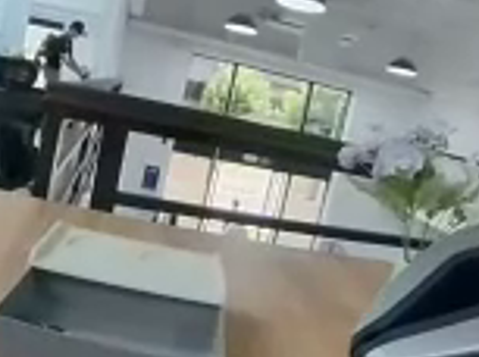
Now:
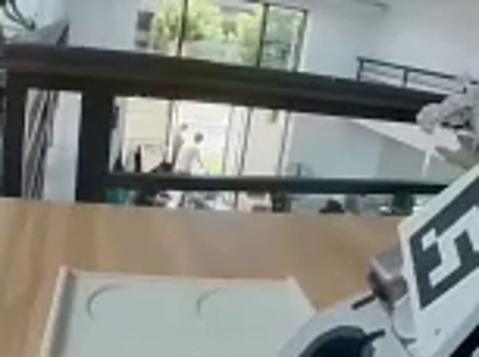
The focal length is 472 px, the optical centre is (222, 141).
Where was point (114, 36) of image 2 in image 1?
[163, 95]
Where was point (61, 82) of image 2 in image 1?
[87, 114]
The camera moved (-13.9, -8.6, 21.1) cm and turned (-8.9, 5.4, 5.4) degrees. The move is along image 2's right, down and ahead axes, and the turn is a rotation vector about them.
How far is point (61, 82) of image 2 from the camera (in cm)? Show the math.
Same point in image 1: (87, 114)
Lens distortion: too large to triangulate
Depth ~ 80.1 cm
